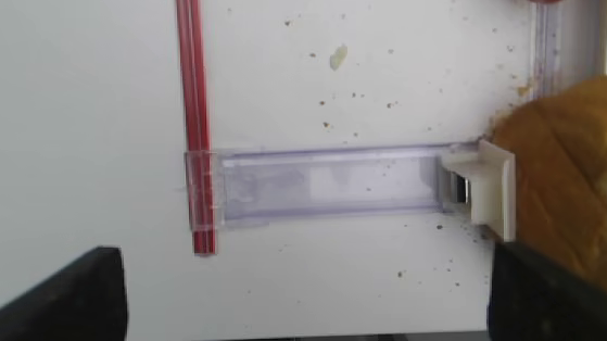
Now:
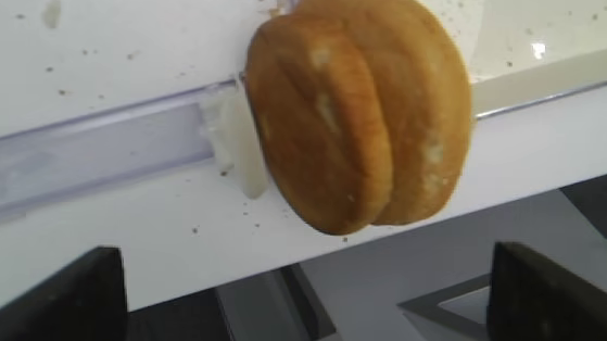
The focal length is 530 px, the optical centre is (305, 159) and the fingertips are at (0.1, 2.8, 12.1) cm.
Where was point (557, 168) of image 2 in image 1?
out of view
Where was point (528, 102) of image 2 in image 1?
out of view
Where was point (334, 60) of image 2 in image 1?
out of view
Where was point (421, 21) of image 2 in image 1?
out of view
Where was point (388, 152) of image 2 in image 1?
out of view
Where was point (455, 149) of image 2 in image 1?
out of view
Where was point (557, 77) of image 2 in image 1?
out of view
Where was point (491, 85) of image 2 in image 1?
out of view
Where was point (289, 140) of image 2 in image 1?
[543, 209]
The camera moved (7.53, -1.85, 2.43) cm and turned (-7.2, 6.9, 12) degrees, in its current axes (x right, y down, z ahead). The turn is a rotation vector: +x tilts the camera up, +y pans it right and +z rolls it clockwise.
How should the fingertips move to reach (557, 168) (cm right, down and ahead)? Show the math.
Same point in image 1: out of view, so can't triangulate
Depth ≈ 28.8 cm
Right of the camera = (x - centre x) × depth / focal length = (557 - 305) × 28.8 / 530 = 13.7 cm
Down from the camera = (y - centre y) × depth / focal length = (168 - 159) × 28.8 / 530 = 0.5 cm
Offset = (right, down, depth) - fingertips = (13.7, 0.5, 28.8) - (0.1, 2.8, 12.1) = (13.6, -2.3, 16.7) cm
Would the fingertips close on that exact spot? no
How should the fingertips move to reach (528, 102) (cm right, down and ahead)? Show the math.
Same point in image 1: out of view, so can't triangulate
Depth ≈ 24.3 cm
Right of the camera = (x - centre x) × depth / focal length = (528 - 305) × 24.3 / 530 = 10.2 cm
Down from the camera = (y - centre y) × depth / focal length = (102 - 159) × 24.3 / 530 = -2.6 cm
Offset = (right, down, depth) - fingertips = (10.2, -2.6, 24.3) - (0.1, 2.8, 12.1) = (10.1, -5.4, 12.2) cm
Would the fingertips close on that exact spot? no
